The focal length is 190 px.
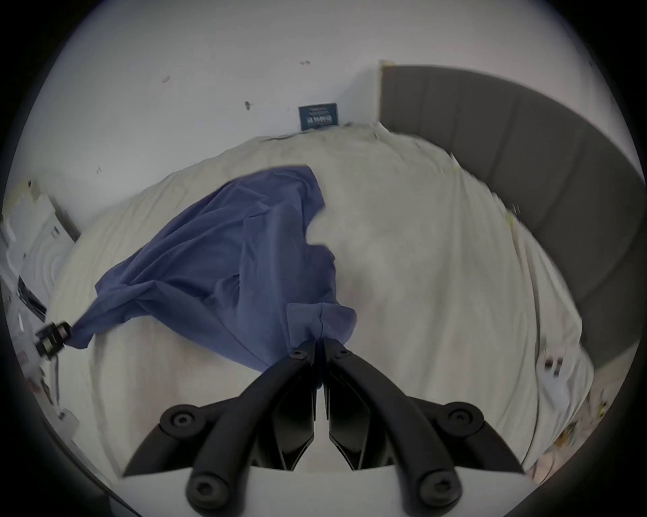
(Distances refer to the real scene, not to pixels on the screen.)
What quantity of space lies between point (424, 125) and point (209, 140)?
2.898ft

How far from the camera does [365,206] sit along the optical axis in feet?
1.018

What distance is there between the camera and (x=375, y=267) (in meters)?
0.238

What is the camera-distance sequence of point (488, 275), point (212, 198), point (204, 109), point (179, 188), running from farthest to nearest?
point (204, 109) → point (179, 188) → point (212, 198) → point (488, 275)

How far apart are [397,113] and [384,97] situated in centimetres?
13.9

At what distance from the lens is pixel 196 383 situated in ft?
0.529

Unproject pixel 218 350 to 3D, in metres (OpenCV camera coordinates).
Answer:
(-0.116, 0.101, 0.176)

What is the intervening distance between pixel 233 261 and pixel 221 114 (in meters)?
0.799

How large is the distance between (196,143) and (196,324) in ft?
2.950

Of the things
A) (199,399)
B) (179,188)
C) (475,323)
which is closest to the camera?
(199,399)

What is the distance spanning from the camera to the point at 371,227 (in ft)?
0.920

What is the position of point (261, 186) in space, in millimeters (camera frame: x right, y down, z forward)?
(-121, -140, 341)

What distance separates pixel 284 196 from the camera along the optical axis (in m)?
0.314

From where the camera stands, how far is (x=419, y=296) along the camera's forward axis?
20.8 centimetres

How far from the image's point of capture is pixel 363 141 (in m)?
0.521

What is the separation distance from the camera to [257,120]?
0.677 meters

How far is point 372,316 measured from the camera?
20.2cm

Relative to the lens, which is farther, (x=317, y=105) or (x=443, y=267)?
(x=317, y=105)

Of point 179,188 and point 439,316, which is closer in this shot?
point 439,316

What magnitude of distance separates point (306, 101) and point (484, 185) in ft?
2.552

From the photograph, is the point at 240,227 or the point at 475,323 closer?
the point at 475,323

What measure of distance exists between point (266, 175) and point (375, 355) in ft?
1.214

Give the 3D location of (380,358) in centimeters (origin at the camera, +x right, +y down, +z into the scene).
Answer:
(5.8, 10.3, 17.4)
